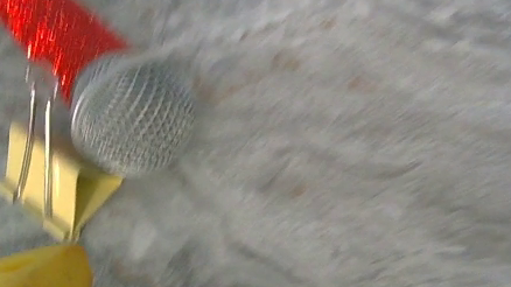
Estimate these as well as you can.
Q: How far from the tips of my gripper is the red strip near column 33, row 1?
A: 22.1 cm
